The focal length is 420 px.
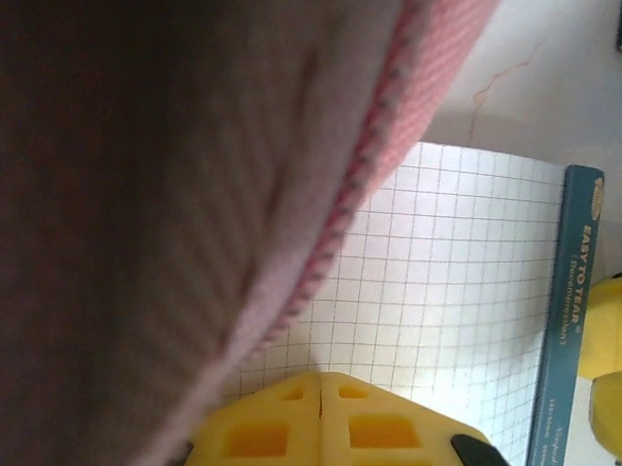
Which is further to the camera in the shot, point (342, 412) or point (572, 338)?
point (572, 338)

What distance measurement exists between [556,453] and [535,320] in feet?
0.14

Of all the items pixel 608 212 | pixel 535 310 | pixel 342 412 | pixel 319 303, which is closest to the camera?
pixel 342 412

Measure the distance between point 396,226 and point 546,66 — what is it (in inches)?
2.92

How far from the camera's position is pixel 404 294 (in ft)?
0.32

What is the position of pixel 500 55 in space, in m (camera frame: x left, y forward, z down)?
(-0.053, 0.116, -0.050)

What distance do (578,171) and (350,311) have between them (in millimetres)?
75

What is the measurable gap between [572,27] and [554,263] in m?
0.07

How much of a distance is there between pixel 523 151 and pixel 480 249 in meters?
0.04

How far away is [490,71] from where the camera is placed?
11.5 centimetres

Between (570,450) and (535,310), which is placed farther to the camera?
(570,450)

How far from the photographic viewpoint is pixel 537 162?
0.11 m

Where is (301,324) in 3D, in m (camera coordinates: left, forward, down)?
(0.002, 0.092, 0.020)

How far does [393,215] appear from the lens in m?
0.10

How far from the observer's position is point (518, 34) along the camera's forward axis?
11.7 centimetres

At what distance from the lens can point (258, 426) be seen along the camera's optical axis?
0.07 m

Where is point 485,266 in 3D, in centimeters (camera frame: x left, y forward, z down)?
(-4.4, 10.5, 0.8)

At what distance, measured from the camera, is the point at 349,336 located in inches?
3.75

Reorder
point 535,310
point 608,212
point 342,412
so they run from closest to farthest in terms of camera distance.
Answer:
1. point 342,412
2. point 535,310
3. point 608,212

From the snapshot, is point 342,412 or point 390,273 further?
point 390,273

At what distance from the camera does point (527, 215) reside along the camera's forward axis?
109mm

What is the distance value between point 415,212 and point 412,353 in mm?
34

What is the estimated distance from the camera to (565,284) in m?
0.12
